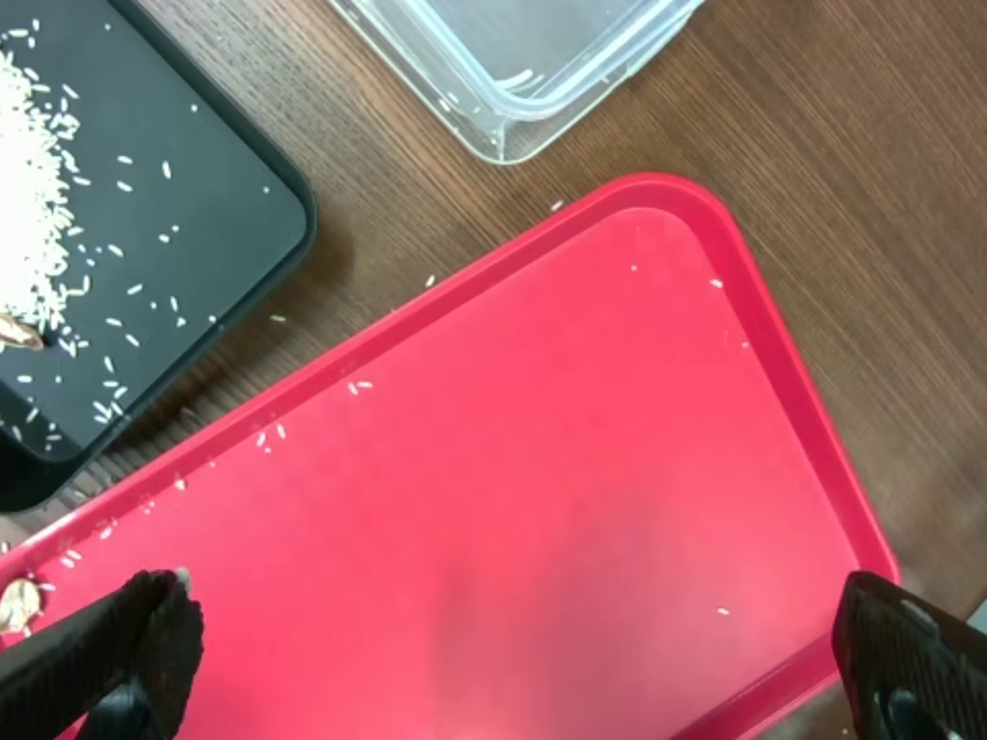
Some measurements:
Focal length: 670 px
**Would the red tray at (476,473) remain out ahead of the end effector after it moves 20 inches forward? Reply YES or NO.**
NO

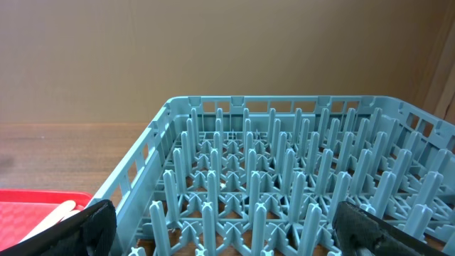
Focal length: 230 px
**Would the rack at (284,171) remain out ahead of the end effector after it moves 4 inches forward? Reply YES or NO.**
YES

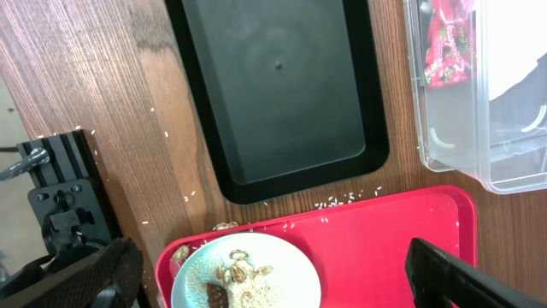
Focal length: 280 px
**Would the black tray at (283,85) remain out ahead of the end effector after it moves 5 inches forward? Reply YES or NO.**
YES

